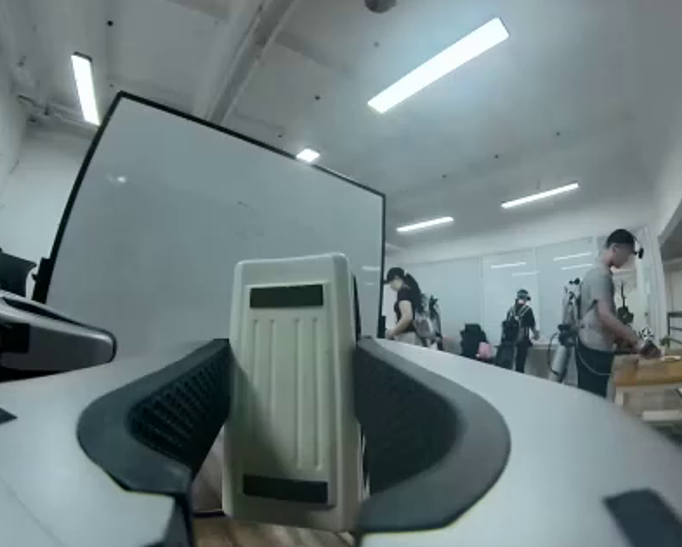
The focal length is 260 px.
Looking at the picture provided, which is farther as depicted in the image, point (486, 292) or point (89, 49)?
point (486, 292)

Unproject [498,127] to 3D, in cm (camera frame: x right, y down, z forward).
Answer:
(241.8, -199.2, 323.9)

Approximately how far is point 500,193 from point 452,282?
219.4cm

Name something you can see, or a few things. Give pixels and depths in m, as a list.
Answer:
- whiteboard (219,235): 0.773 m
- eraser (295,391): 0.102 m

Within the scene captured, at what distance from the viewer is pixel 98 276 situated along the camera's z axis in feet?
1.803

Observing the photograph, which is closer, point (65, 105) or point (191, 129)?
point (191, 129)

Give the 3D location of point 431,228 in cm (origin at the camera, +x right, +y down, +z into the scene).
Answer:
(227.0, -106.0, 643.8)

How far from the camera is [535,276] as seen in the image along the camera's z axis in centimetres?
471.1

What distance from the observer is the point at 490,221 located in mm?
5404

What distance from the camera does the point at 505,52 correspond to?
1.959m

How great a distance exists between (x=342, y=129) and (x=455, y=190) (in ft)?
10.871

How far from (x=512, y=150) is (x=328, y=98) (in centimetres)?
325.6

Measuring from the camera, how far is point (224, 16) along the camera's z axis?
144.2cm

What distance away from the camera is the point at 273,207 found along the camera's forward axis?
0.896 m

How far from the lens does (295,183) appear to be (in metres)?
0.959

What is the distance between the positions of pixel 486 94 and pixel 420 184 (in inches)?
104.41

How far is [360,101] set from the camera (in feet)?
9.375

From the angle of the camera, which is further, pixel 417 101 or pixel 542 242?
pixel 542 242
